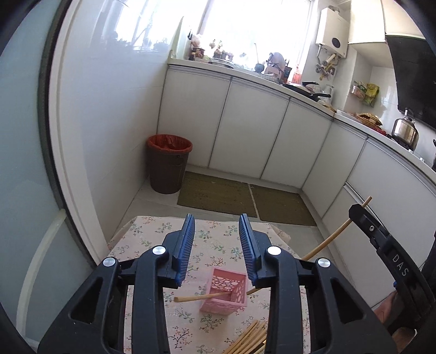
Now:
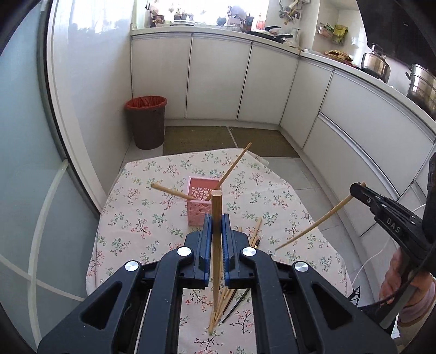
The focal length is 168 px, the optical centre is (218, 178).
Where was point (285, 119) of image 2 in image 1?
[309, 183]
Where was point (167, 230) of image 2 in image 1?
[175, 312]
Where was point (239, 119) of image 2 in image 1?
[262, 178]
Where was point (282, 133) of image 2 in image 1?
[302, 197]
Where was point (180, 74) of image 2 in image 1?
[211, 120]
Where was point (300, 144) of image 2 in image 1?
[320, 213]
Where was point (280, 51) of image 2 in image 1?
[315, 110]
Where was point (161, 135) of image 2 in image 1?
[179, 182]
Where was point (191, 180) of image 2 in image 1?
[214, 270]
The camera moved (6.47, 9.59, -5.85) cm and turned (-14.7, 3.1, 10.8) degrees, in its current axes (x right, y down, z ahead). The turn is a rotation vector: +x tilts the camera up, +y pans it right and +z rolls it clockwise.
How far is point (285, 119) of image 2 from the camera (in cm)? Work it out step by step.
In image 1: (309, 183)
Lens distortion: too large to triangulate
Depth by eye ≈ 127.4 cm
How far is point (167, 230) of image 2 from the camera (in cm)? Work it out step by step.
In image 1: (175, 312)
Lens distortion: too large to triangulate
Depth by eye ≈ 38.6 cm
